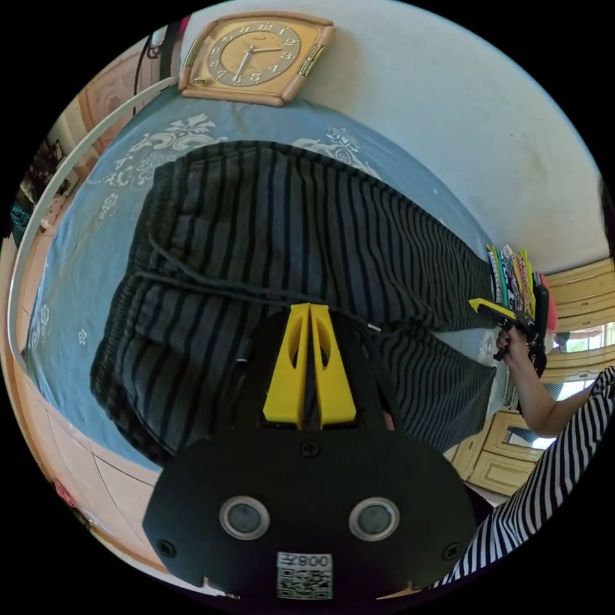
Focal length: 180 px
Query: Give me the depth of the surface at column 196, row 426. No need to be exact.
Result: Approximately 14cm
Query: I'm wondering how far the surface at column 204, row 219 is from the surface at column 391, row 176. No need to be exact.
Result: Approximately 43cm
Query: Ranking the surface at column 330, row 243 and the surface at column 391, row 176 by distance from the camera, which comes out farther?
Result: The surface at column 391, row 176
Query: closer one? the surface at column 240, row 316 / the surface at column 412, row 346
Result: The surface at column 240, row 316
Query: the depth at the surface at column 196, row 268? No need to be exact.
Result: Approximately 16cm
